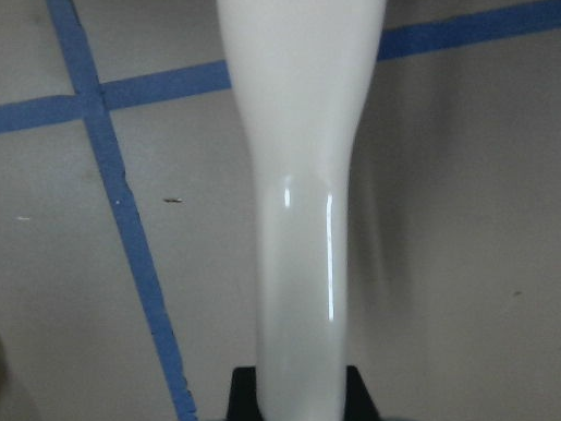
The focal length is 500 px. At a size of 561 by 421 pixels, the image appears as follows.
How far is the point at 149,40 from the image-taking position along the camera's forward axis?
17.1 centimetres

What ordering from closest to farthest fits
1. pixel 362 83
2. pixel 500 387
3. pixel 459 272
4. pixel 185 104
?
pixel 362 83
pixel 185 104
pixel 459 272
pixel 500 387

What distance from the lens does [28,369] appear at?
0.731ft

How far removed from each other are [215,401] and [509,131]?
0.559 ft

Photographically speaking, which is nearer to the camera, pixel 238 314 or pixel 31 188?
pixel 31 188

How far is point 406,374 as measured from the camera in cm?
23.1

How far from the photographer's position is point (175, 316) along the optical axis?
0.703 ft

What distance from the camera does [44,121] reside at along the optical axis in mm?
180

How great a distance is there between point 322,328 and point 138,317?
12.1cm

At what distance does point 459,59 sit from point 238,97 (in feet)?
0.322

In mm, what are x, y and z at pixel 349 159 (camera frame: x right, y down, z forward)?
(16, -12, 116)

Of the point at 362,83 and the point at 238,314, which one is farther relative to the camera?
the point at 238,314

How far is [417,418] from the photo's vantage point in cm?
24.1

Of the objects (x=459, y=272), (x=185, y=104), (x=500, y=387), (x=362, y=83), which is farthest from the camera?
(x=500, y=387)

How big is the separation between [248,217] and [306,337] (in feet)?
0.285

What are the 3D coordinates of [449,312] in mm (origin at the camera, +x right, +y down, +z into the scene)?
(72, 44, 218)

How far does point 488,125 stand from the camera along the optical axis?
187 millimetres

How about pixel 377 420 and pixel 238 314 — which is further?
pixel 238 314

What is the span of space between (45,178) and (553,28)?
19.0 cm

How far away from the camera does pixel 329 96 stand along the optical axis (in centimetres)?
10.7

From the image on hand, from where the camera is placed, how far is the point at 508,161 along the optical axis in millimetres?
193

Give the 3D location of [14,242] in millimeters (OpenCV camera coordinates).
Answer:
(-107, 13, 198)

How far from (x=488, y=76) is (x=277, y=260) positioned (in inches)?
4.52
